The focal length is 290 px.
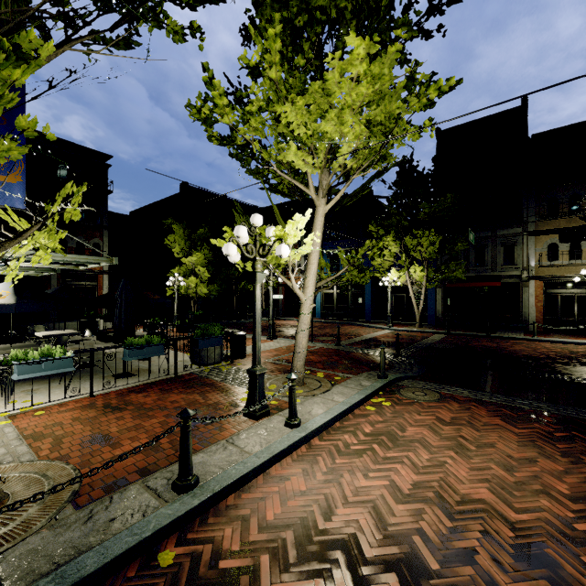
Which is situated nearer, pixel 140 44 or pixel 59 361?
pixel 140 44

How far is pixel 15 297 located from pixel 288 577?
8562 millimetres

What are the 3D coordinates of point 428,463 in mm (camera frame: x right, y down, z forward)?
(1882, 2379, 4082)

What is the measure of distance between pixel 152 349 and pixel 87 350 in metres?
1.32

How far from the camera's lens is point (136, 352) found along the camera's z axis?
6910 mm

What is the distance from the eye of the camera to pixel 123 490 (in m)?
3.31

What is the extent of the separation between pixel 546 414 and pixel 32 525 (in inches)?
317

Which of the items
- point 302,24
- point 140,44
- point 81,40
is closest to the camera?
point 81,40

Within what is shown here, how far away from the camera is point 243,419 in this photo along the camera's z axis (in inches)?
206

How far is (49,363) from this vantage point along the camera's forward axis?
5.64 metres

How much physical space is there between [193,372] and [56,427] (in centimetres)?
360

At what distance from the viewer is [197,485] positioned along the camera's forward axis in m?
3.39

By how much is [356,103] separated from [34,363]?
7.51 meters

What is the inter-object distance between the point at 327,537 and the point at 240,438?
6.66ft

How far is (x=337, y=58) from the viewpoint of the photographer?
173 inches

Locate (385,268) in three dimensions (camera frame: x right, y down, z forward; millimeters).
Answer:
(6745, -1761, 21266)

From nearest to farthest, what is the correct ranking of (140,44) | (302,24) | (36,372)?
1. (140,44)
2. (302,24)
3. (36,372)

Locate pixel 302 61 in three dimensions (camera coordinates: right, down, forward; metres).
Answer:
(0.15, -3.67, 4.66)

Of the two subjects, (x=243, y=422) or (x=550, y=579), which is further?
(x=243, y=422)

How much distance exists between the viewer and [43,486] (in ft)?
11.0

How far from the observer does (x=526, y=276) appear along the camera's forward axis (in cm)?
1819

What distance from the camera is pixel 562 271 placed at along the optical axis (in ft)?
58.1

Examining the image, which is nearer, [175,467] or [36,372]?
[175,467]
